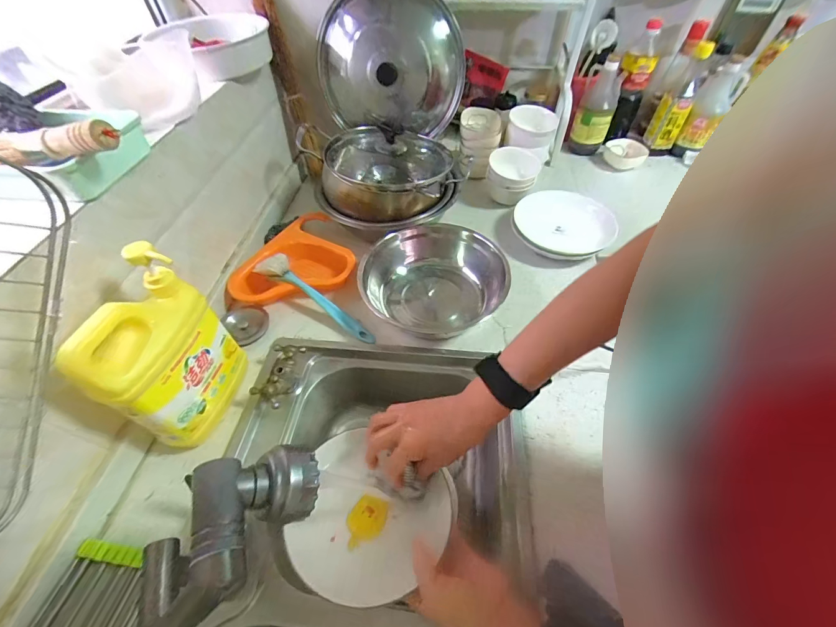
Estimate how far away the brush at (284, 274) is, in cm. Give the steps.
Opposite edges: (259, 262), (375, 339)
Physical size parallel to the image plane ≈ 24.1 cm
Size in the image = √((375 − 259)² + (339 − 262)²) = 139 px
Focal length ≈ 360 px
Depth = focal length × physical size / size in the image = 360 × 24.1 / 139 = 62.4 cm
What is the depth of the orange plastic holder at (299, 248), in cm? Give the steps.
Opposite edges: (230, 298), (328, 219)
Physical size parallel to the image plane ≈ 24.3 cm
Size in the image = √((328 − 230)² + (298 − 219)²) = 126 px
Depth = focal length × physical size / size in the image = 360 × 24.3 / 126 = 69.4 cm
